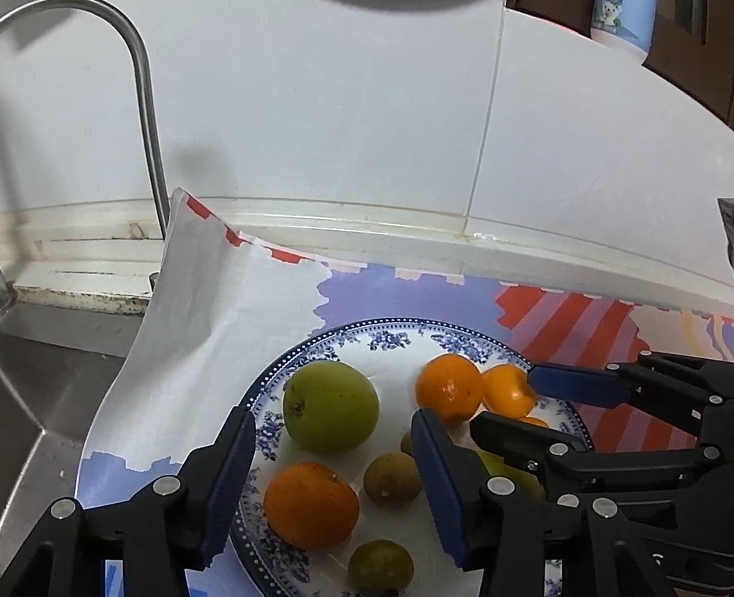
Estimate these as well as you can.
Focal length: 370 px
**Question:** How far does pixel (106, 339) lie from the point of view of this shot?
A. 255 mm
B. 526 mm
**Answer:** A

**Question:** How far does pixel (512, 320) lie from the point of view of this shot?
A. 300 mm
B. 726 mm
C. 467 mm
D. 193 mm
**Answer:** A

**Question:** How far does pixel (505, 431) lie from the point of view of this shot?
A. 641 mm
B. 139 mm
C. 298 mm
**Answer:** B

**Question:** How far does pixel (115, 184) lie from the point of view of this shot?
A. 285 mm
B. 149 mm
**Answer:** A

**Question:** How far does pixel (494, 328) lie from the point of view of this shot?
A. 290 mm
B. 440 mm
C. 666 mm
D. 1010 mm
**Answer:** A

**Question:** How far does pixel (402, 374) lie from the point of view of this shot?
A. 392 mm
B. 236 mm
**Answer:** B

